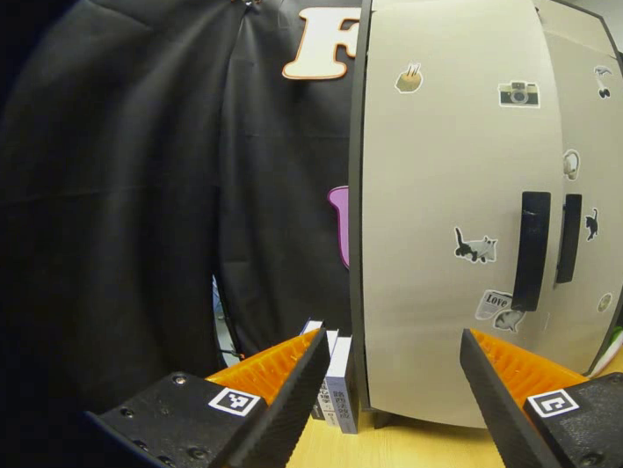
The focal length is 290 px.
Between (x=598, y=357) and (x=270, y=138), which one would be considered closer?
(x=598, y=357)

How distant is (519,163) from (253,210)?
68.3 cm

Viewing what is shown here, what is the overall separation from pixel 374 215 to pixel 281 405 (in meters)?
0.31

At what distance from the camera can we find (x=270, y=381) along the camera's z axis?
101 mm

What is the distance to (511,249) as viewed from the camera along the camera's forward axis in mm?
259

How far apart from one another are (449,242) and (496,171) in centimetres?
11.3

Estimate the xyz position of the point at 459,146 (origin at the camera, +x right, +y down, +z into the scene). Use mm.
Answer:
(166, -116, 276)

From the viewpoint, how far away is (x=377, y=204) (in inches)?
14.00

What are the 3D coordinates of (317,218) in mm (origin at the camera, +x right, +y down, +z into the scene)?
(17, -48, 791)

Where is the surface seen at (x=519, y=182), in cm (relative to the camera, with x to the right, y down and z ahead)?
(22.2, -6.2, 23.8)

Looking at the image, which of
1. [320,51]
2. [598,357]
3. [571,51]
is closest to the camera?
[571,51]

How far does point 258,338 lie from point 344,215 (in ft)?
1.71

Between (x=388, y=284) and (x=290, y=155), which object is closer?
(x=388, y=284)

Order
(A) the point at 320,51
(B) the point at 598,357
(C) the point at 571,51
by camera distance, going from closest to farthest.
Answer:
(C) the point at 571,51, (B) the point at 598,357, (A) the point at 320,51

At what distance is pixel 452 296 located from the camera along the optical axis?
12.51 inches

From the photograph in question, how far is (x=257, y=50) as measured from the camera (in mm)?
693

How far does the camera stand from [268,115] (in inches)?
28.75

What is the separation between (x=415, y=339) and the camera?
1.197ft

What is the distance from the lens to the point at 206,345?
0.69 meters

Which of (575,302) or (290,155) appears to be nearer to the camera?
(575,302)

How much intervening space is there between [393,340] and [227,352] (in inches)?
26.22

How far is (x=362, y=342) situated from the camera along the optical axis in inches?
16.22

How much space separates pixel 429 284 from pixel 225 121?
70.0cm
